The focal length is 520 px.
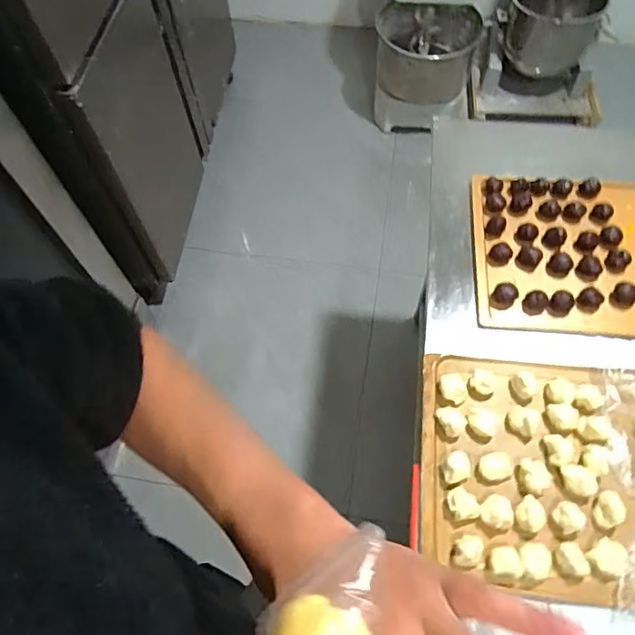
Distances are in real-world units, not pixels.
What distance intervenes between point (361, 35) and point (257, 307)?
3.846 feet

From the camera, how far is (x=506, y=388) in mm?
767

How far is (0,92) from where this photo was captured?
1068mm

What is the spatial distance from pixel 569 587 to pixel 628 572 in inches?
3.16

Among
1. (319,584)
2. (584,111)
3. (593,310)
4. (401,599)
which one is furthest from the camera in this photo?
(584,111)

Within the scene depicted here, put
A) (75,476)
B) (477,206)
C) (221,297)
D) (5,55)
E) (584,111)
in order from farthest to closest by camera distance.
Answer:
(584,111)
(221,297)
(5,55)
(477,206)
(75,476)

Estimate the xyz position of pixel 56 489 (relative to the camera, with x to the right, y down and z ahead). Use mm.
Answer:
(-134, 88, 271)

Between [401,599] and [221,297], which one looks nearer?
[401,599]

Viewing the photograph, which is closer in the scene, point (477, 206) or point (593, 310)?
point (593, 310)

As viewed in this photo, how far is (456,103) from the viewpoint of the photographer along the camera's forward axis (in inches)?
69.82

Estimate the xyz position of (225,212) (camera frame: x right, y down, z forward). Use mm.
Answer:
(-361, -416, 2002)

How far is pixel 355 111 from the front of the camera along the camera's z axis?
2006 mm

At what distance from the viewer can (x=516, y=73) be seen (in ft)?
5.747

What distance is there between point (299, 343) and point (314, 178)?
781 mm

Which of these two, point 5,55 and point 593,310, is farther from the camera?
point 5,55

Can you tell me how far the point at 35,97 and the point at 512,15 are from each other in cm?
143.5

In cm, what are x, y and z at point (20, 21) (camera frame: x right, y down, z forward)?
(-59.8, -59.8, 101.4)

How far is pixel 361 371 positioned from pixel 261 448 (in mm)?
1310

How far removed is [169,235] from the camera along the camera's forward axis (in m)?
1.712

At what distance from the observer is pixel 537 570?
647mm

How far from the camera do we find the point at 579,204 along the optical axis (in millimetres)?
870

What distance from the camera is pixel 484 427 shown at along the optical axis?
739 mm

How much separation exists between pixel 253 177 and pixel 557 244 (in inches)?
57.13
